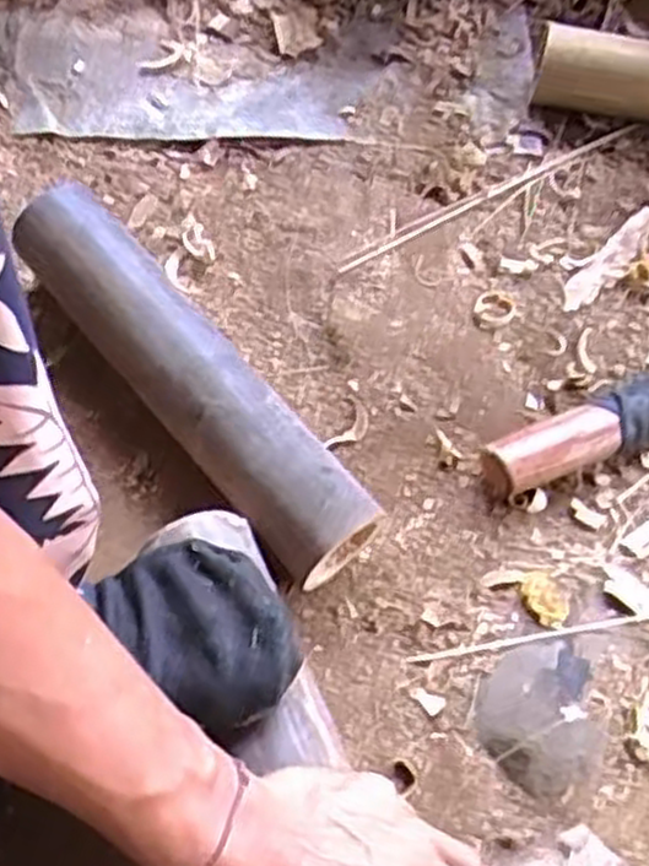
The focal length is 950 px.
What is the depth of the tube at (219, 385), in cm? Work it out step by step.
Opposite edges: (27, 205), (351, 560)
True size ≈ 29.7 cm
Size in the image = √((351 - 27)² + (560 - 205)²) = 481 px
Distance = focal length × true size / size in the image = 950 × 29.7 / 481 = 58.7 cm
